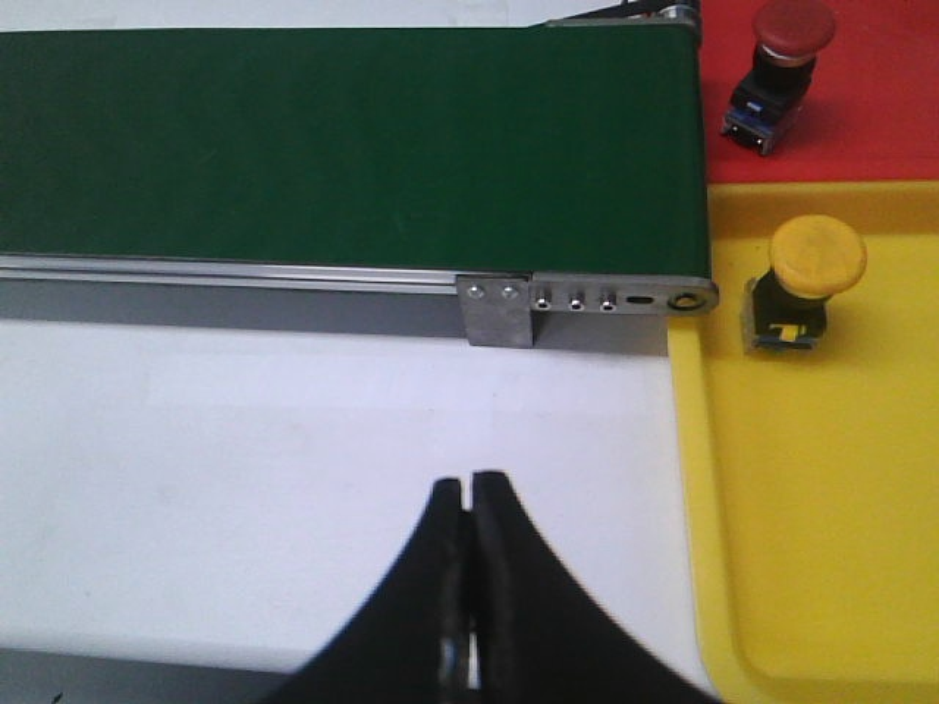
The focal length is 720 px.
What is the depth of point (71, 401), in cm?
39.2
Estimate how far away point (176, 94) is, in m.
0.384
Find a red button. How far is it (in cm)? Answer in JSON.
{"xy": [794, 28], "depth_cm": 34.9}
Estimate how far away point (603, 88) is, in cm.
35.5
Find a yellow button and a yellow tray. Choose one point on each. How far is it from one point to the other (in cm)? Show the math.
Yellow button: at (816, 250), depth ~ 29.7 cm
Yellow tray: at (810, 448), depth ~ 33.6 cm
Offset in the image plane ~ 8.8 cm
Depth offset = 33.6 - 29.7 = 3.9 cm
Distance = sqrt(offset in the image plane**2 + depth offset**2) = sqrt(8.8**2 + 3.9**2) = 9.6 cm
